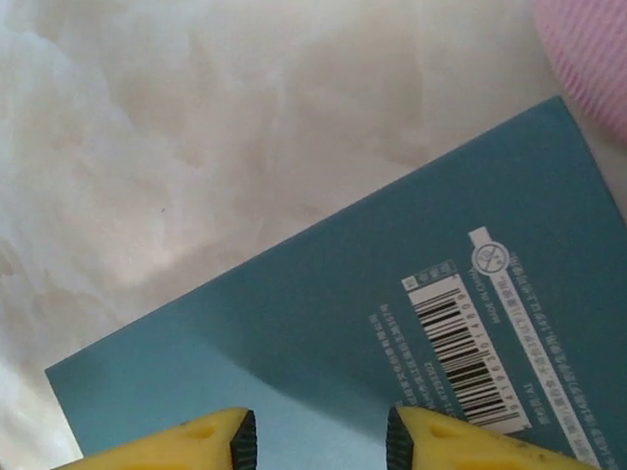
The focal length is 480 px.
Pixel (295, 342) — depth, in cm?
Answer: About 10.4 centimeters from the camera.
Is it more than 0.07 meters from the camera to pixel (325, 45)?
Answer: yes
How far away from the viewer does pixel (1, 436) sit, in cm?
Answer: 18.3 centimeters or so.
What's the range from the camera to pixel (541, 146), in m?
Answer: Close to 0.083 meters.
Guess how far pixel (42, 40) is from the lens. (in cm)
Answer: 13.6 centimeters, roughly.
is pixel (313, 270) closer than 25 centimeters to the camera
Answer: yes
